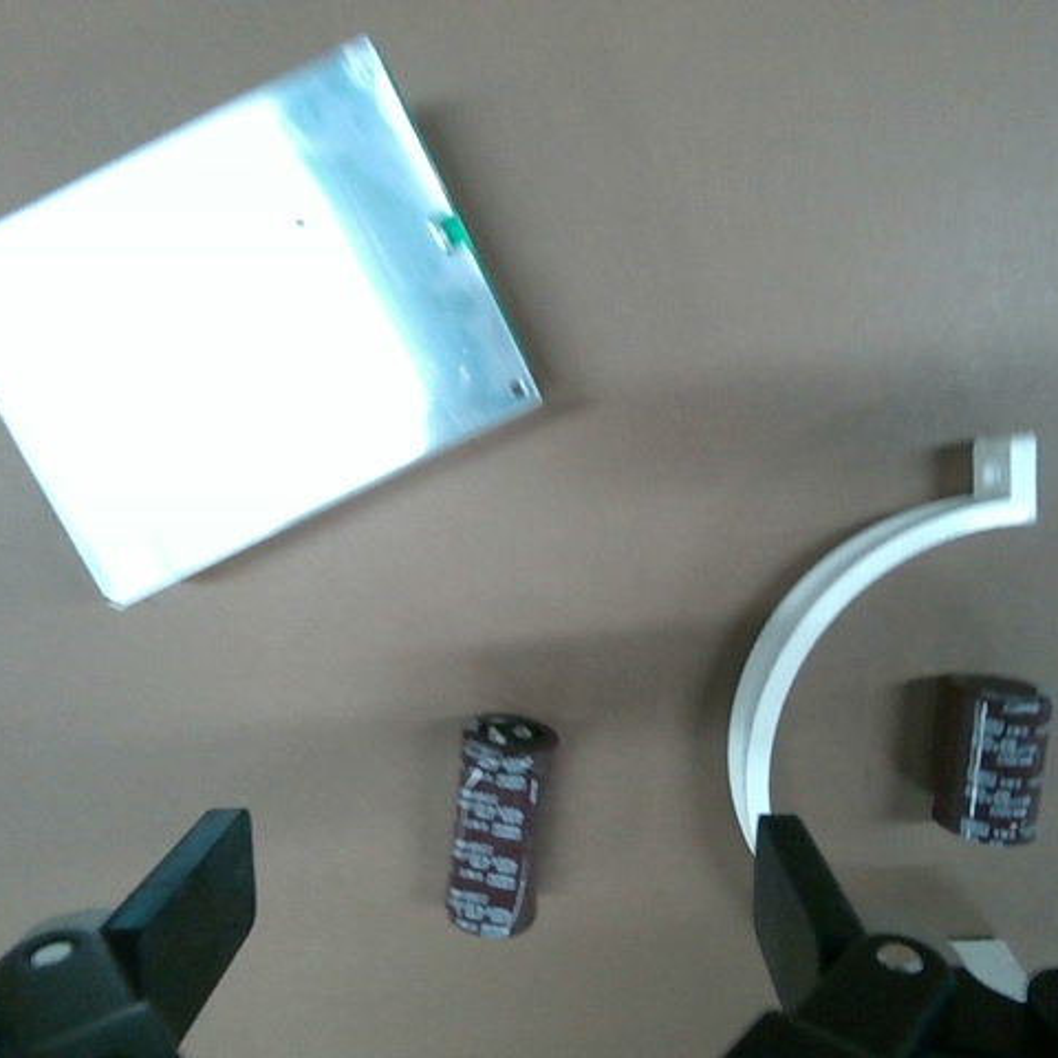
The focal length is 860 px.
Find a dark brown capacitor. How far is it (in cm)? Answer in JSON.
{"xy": [995, 726], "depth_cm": 25.4}
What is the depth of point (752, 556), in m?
0.272
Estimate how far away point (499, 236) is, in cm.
25.6
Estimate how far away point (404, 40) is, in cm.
24.8
